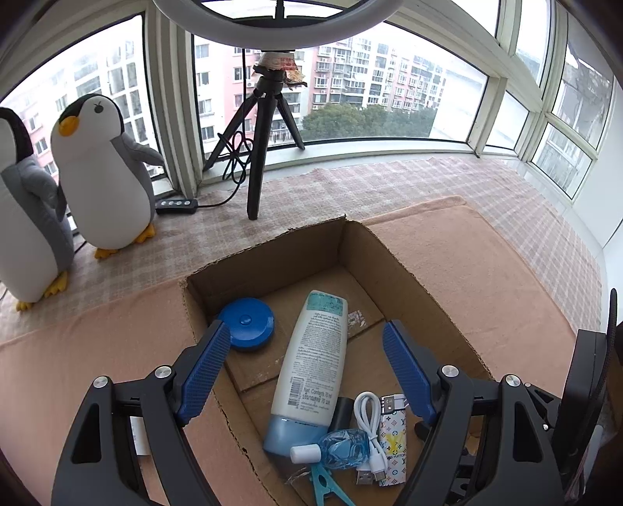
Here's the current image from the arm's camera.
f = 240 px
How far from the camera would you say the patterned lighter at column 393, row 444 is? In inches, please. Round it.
5 in.
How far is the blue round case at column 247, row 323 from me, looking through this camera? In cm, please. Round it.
19 cm.
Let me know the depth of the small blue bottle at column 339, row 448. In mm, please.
116 mm.
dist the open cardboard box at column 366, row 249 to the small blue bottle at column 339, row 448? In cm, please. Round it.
17 cm.
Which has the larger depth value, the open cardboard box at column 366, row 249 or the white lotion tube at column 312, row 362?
The open cardboard box.
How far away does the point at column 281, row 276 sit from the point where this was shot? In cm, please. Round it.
22 cm.
